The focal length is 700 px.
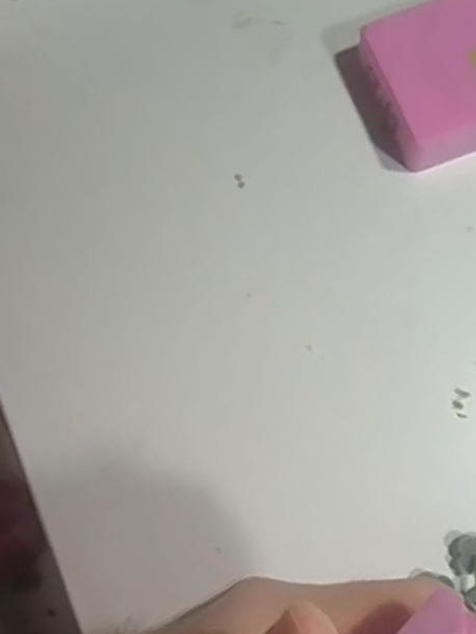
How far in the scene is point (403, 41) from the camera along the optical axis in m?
0.272

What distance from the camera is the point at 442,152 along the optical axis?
0.267 meters

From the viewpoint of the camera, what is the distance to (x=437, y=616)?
129 millimetres

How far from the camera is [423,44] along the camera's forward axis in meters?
0.271

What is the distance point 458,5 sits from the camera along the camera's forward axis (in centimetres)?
27.2
